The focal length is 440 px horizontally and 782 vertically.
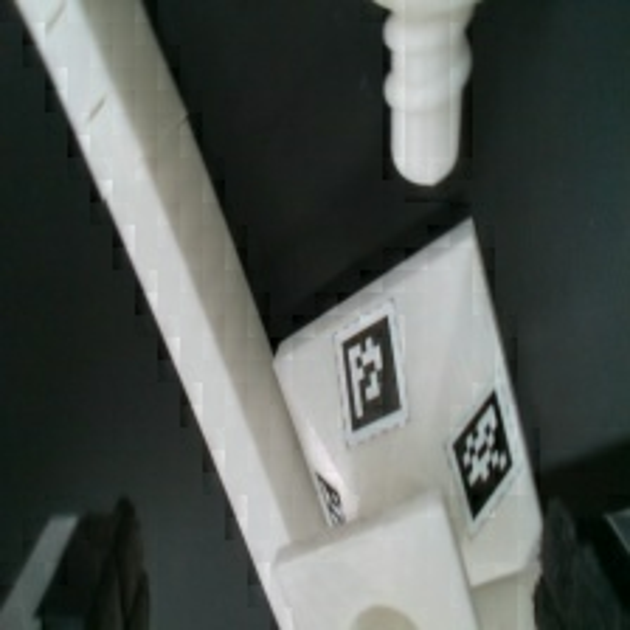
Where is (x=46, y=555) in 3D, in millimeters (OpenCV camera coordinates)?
(-44, 22, 71)

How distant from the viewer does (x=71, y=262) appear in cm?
21.4

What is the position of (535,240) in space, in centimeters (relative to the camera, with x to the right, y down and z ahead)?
(7.5, -1.4, 15.5)

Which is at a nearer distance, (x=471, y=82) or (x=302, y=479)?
(x=471, y=82)

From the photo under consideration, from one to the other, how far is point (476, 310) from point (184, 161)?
11.2 centimetres

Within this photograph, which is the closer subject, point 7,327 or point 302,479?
point 302,479

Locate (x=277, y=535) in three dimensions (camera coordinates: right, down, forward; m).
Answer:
(-0.017, 0.052, 0.181)

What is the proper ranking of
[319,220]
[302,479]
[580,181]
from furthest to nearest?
[302,479] → [319,220] → [580,181]

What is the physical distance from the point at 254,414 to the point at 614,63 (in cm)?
13.9

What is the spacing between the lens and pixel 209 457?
0.225 meters

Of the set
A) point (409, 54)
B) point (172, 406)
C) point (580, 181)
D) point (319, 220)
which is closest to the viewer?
point (409, 54)

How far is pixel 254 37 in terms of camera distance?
0.530 ft

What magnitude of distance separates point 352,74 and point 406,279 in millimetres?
46

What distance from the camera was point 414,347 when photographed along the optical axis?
6.32 inches

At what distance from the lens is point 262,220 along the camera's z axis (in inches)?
7.11

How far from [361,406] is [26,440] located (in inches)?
8.31

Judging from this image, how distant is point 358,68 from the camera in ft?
0.508

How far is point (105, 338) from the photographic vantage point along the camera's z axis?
0.222 meters

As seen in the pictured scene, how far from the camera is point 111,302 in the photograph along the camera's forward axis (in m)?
0.215

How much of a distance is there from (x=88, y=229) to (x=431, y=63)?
0.163 m

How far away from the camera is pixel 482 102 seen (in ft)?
0.484

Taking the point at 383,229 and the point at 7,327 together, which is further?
the point at 7,327

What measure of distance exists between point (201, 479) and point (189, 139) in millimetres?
105
